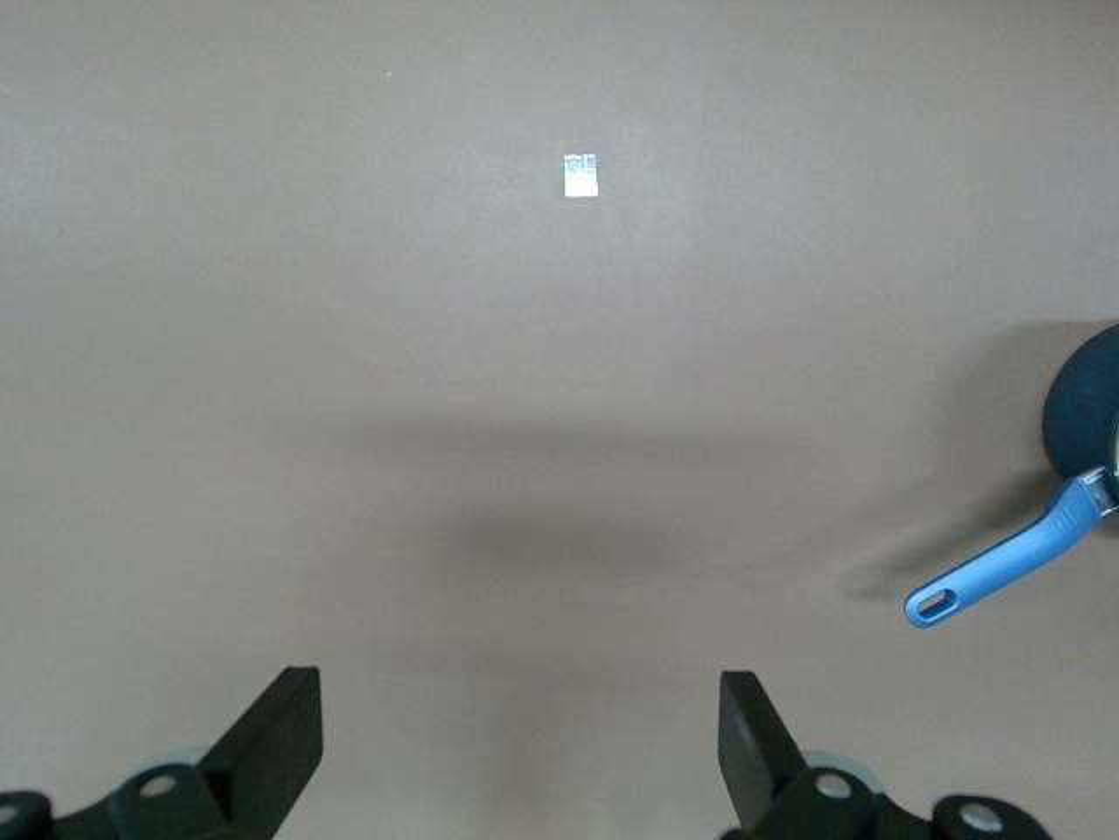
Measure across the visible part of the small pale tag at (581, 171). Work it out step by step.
Physical size ≈ 3.3 cm
Edges: (581, 154), (581, 198)
Size in the image = 198 - 154 = 44 px
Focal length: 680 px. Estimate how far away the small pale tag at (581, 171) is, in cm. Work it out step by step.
Distance from the camera = focal length · physical size / size in the image = 680 · 3.3 / 44 = 51.0 cm
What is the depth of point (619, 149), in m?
0.516
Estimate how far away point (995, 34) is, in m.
0.494
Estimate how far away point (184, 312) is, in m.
0.552
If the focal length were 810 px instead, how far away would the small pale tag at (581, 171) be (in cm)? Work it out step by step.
Distance from the camera = focal length · physical size / size in the image = 810 · 3.3 / 44 = 60.8 cm
